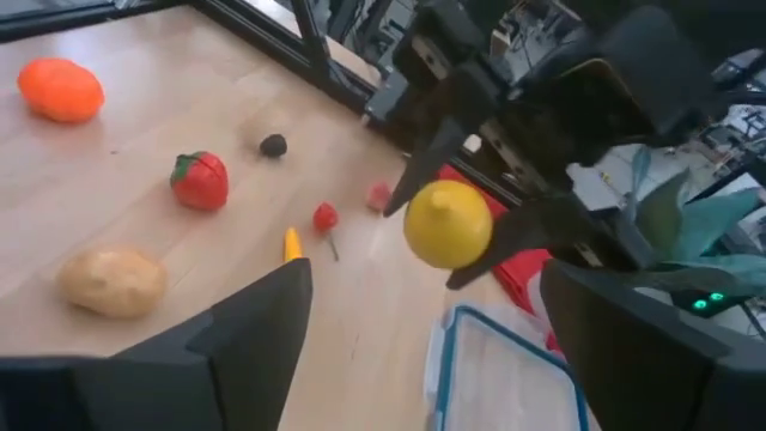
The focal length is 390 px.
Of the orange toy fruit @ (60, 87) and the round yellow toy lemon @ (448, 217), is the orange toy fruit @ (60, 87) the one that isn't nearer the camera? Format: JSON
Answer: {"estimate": "yes"}
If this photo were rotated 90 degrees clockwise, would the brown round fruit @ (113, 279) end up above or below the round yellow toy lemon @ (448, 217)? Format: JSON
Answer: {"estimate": "above"}
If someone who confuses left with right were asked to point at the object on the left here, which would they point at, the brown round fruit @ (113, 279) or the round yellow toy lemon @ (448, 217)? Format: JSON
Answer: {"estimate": "the round yellow toy lemon"}
